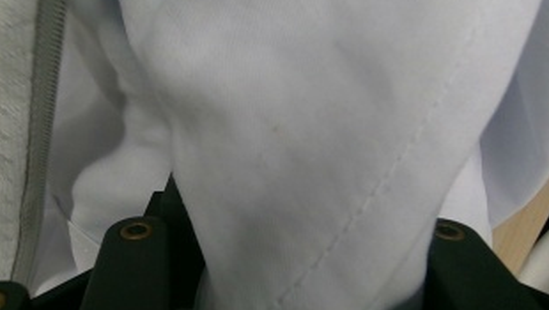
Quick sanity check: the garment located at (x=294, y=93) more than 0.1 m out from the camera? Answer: no
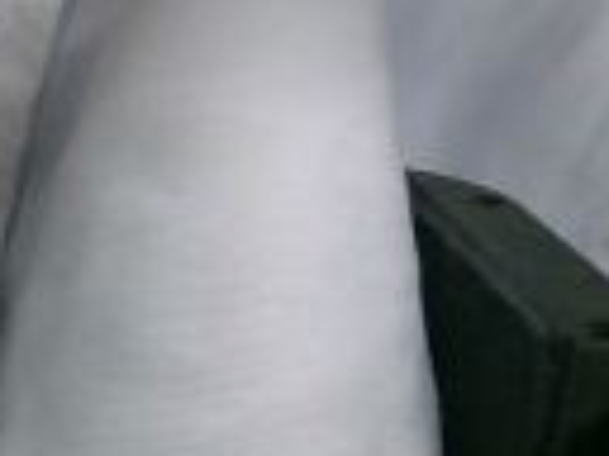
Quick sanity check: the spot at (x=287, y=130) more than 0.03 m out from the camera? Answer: yes
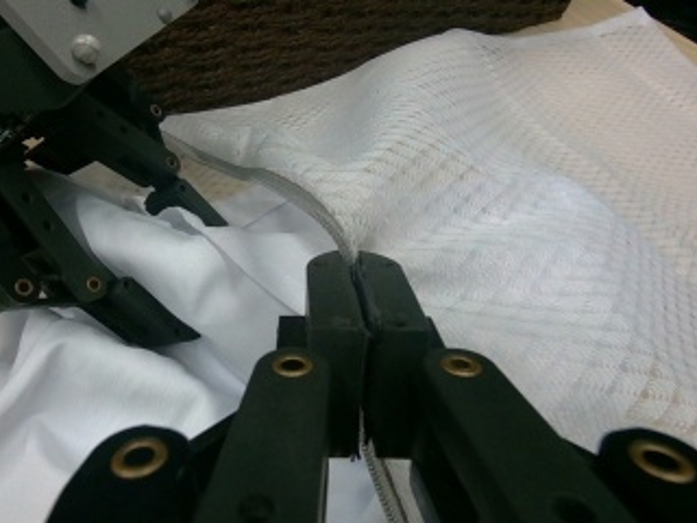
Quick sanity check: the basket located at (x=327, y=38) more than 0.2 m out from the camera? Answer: yes
